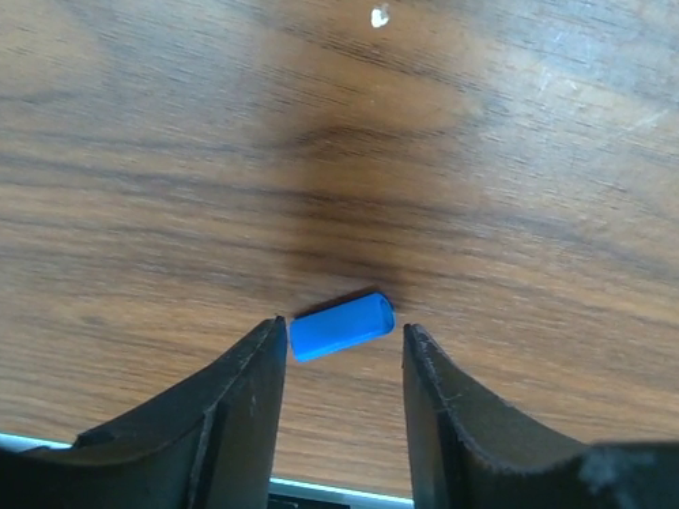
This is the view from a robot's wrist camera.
i need the depth for the blue cap @ (x=340, y=325)
Use centimetres.
15.7
I'm checking: the surface at (x=577, y=384) further than 35 cm from the camera? Yes or no?
no
If you measured straight from the blue cap @ (x=340, y=325) to the table @ (x=581, y=117) with a ruler, what would you get, in centimetres?
8.6
